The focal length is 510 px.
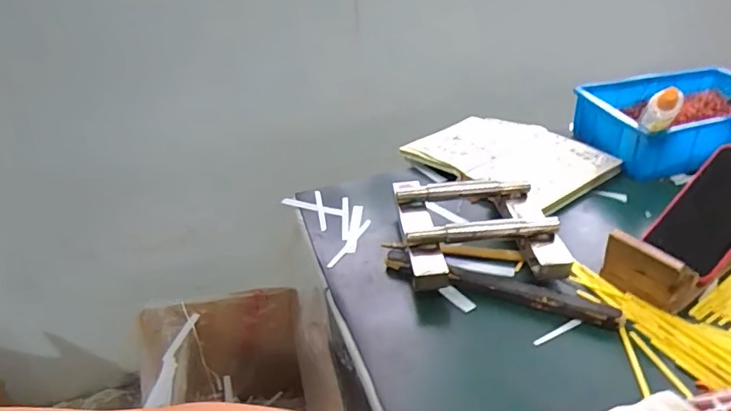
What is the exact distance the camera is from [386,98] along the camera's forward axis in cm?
202.5

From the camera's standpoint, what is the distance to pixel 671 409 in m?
0.23

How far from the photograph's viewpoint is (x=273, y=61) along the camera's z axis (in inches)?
68.11

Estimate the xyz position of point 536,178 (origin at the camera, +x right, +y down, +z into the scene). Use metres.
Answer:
(0.247, -0.039, 0.733)

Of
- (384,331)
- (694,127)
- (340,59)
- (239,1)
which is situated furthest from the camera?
(340,59)

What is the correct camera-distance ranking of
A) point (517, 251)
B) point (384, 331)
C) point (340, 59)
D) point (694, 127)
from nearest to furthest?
point (384, 331), point (517, 251), point (694, 127), point (340, 59)

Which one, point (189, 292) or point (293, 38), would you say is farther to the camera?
point (293, 38)

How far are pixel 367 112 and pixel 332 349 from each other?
50.75 inches

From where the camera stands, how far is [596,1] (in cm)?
180.3

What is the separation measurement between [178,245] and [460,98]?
1363 millimetres

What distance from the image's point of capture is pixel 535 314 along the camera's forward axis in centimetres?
54.1

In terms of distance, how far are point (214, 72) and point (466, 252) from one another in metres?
1.42

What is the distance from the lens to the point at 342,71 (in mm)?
1863

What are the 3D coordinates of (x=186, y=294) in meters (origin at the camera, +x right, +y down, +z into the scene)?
(-0.425, 0.212, 1.206)

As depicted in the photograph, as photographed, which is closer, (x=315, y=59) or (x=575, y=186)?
(x=575, y=186)

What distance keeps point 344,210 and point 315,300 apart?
0.43m

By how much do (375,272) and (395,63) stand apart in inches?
57.53

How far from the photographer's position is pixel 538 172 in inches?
29.24

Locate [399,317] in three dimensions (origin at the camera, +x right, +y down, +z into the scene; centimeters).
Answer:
(3.7, 12.1, 54.8)

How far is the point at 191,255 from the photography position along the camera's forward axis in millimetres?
1203

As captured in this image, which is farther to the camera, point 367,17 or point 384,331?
point 367,17

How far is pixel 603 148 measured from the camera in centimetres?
78.3

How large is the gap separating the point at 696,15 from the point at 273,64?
1.51m
